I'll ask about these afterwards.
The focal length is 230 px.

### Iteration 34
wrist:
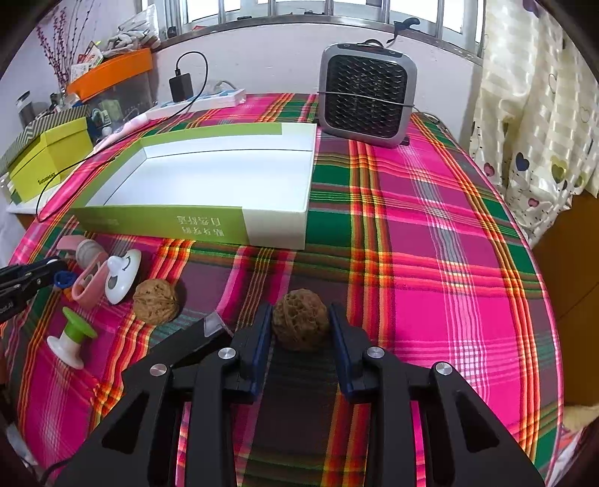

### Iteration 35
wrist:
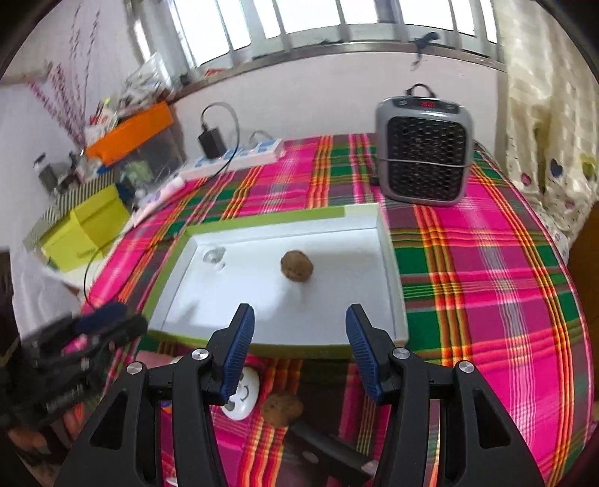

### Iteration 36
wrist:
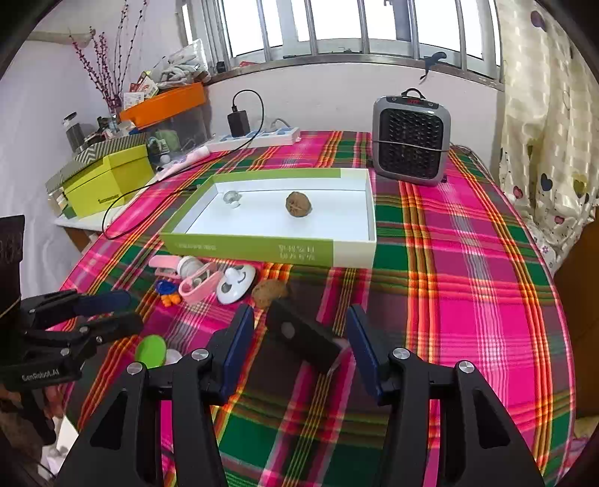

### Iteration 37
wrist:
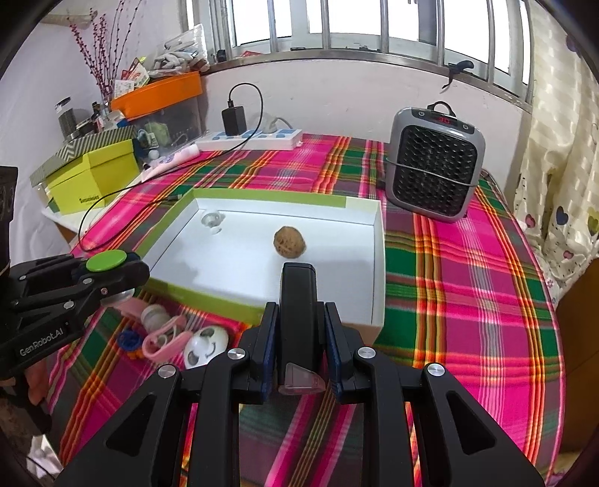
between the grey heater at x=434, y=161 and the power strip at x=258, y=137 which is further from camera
the power strip
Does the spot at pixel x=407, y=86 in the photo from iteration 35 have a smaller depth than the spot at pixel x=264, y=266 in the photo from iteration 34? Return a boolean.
false
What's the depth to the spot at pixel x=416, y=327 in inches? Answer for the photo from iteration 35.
~6.5 inches
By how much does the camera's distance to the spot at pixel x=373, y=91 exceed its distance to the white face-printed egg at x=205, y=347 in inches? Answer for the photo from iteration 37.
~11.2 inches
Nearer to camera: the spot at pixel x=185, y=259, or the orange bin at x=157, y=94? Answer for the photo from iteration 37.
the spot at pixel x=185, y=259
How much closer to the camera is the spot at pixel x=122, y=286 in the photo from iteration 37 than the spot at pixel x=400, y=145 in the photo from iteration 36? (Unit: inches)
6.4 inches
